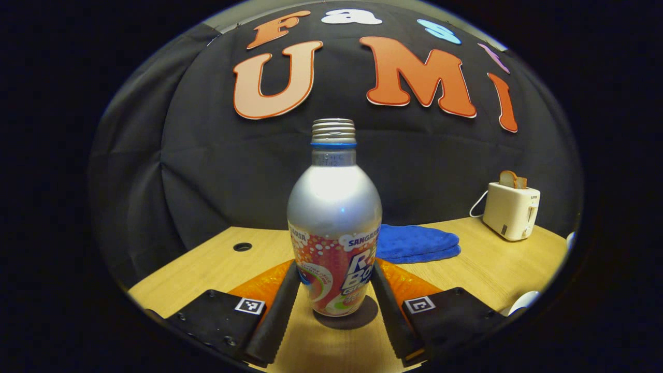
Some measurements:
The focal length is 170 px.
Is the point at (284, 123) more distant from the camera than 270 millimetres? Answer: Yes
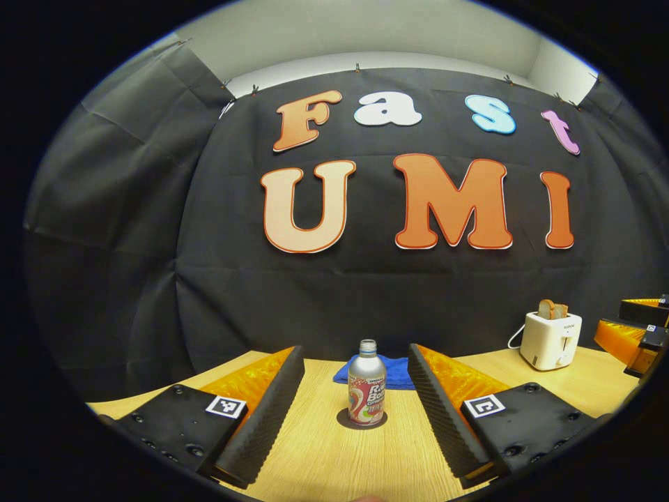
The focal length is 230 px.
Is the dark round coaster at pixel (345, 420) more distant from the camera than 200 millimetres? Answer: Yes
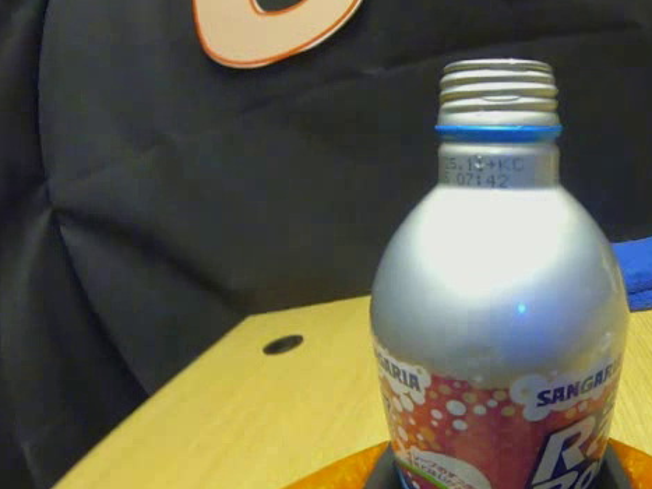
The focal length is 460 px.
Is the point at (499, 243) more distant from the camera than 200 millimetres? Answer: No
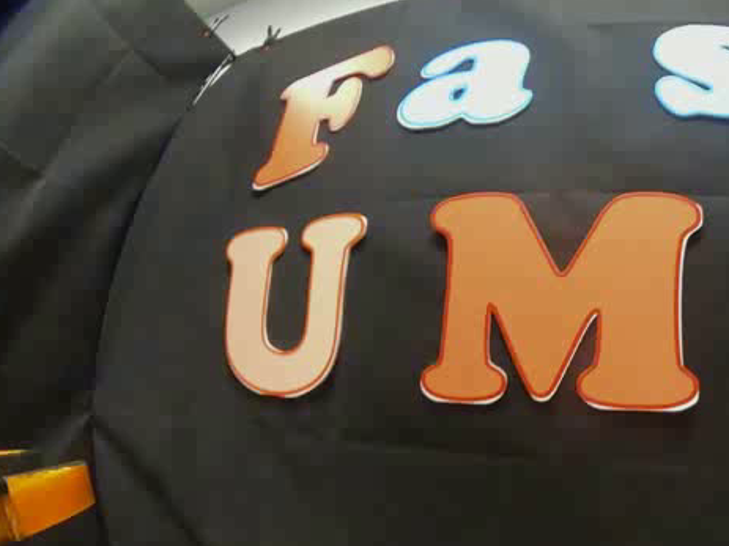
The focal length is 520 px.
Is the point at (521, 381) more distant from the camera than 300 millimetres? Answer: Yes
